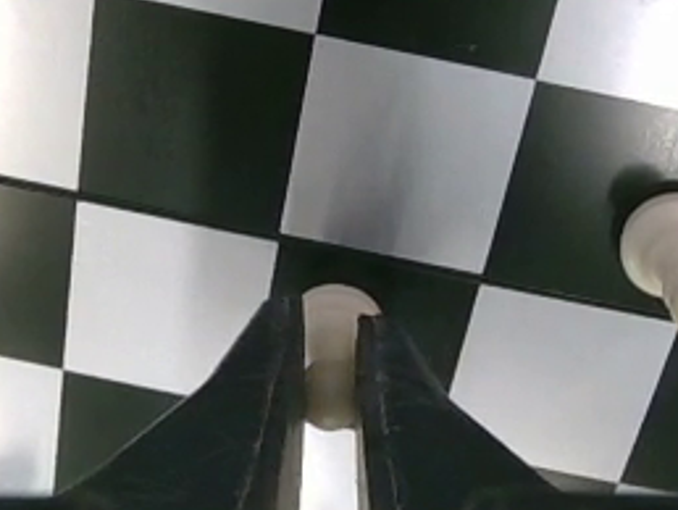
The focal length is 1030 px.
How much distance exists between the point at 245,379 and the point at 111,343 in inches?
2.49

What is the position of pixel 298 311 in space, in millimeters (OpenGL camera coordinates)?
(-6, -8, -143)

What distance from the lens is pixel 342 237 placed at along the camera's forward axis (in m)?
0.157

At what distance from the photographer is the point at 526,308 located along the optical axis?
159 millimetres

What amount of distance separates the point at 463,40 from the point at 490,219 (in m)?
0.028

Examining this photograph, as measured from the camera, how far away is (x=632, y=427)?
0.168 meters

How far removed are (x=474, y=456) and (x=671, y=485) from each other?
0.310 ft

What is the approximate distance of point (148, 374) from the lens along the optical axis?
171 mm

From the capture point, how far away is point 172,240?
159 mm

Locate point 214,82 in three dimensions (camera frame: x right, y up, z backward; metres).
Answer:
(-0.018, 0.025, -0.147)

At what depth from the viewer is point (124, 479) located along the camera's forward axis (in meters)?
0.084

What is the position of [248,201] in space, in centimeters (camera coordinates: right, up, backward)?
(-1.4, 0.8, -15.5)

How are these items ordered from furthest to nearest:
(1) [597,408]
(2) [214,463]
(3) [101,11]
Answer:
(1) [597,408], (3) [101,11], (2) [214,463]

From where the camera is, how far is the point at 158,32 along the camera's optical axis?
0.145m

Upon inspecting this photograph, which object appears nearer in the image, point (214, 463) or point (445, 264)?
point (214, 463)

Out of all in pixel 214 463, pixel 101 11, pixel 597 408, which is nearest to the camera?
pixel 214 463

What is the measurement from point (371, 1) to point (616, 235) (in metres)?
0.050

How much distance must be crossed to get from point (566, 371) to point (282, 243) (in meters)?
0.049

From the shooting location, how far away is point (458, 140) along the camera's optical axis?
14.8cm

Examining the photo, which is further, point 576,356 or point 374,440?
point 576,356

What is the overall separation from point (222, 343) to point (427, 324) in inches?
1.31

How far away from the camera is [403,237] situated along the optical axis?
156 mm

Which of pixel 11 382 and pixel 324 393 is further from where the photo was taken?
pixel 11 382
